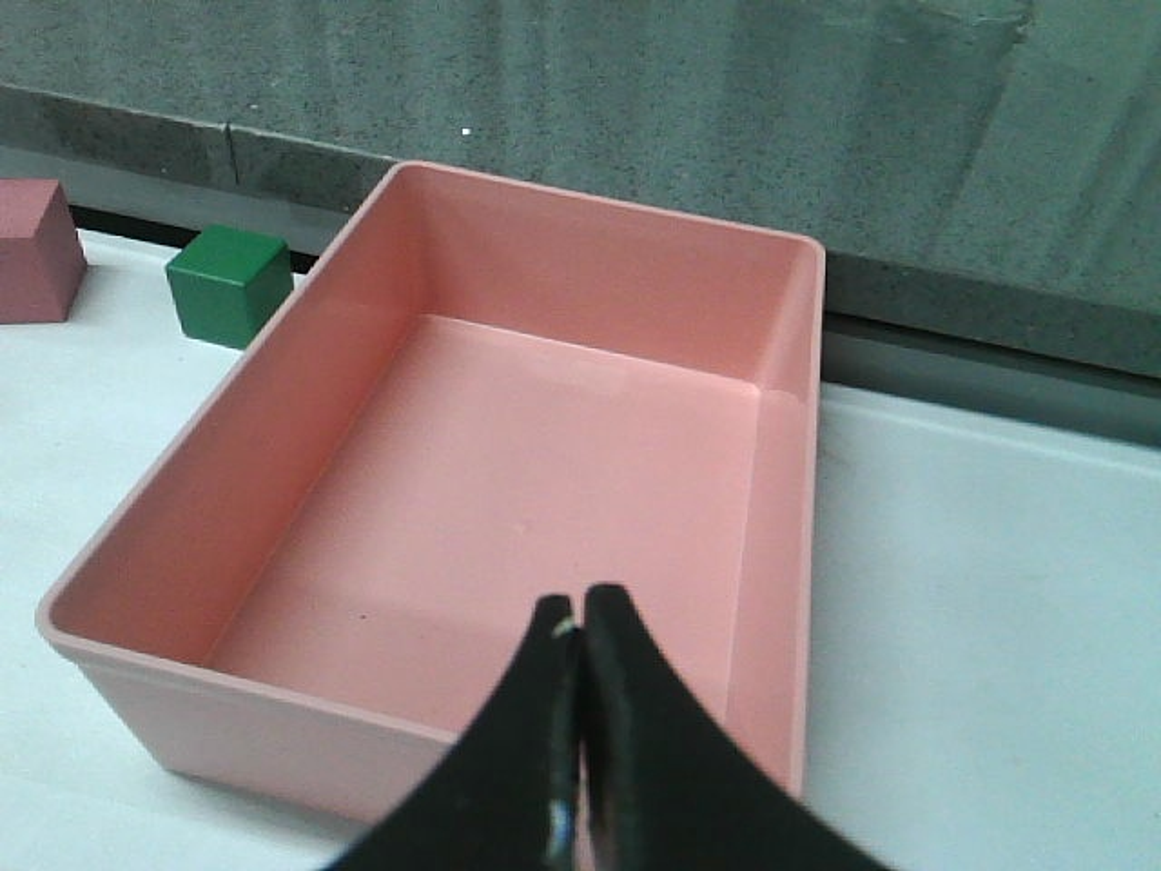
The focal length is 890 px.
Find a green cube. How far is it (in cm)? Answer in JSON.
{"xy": [231, 280], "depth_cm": 49.7}
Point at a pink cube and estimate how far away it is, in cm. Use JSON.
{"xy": [42, 258], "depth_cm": 50.4}
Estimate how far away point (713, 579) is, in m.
0.43
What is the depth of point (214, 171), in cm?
54.4
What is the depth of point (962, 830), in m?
0.36
